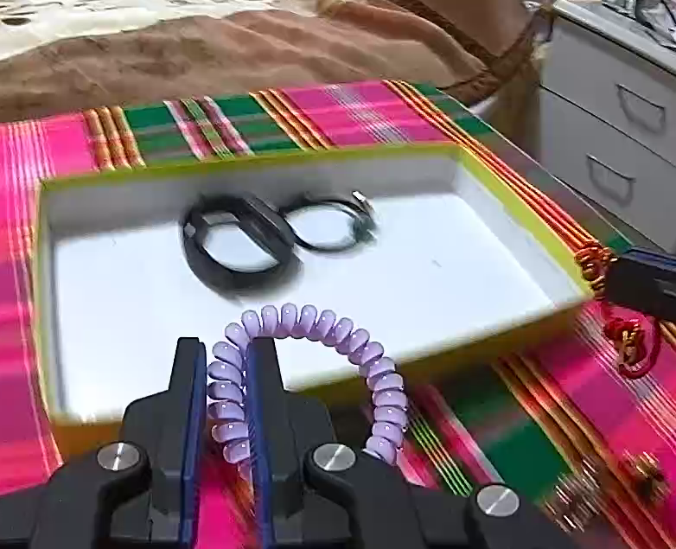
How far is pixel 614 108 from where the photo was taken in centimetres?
82.3

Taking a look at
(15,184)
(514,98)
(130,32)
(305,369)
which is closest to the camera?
(305,369)

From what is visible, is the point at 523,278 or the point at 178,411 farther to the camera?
the point at 523,278

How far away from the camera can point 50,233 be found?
0.254 meters

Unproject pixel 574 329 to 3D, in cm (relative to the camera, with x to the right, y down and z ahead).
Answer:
(14.4, 3.6, 29.9)

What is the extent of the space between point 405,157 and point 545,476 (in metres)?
0.221

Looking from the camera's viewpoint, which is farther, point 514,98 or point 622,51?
point 514,98

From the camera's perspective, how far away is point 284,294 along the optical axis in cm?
27.0

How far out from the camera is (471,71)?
788mm

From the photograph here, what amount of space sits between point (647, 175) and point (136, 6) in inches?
35.96

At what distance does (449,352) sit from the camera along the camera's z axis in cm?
22.9

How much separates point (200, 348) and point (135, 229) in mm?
192

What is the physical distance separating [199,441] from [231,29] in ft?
2.378

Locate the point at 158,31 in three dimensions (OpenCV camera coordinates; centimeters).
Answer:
(-23.7, -33.2, 64.2)

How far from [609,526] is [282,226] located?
0.755 ft

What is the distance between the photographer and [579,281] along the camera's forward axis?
0.948 feet

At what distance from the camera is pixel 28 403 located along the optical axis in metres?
0.191

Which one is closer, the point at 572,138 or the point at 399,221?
the point at 399,221

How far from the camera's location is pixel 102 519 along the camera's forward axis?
6.6 centimetres

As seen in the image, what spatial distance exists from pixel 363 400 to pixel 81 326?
13.3 centimetres

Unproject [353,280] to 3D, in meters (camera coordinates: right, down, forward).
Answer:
(0.009, 0.003, 0.289)

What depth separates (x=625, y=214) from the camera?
2.894ft

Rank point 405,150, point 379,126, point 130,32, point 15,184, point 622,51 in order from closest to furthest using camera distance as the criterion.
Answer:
point 15,184 < point 405,150 < point 379,126 < point 130,32 < point 622,51
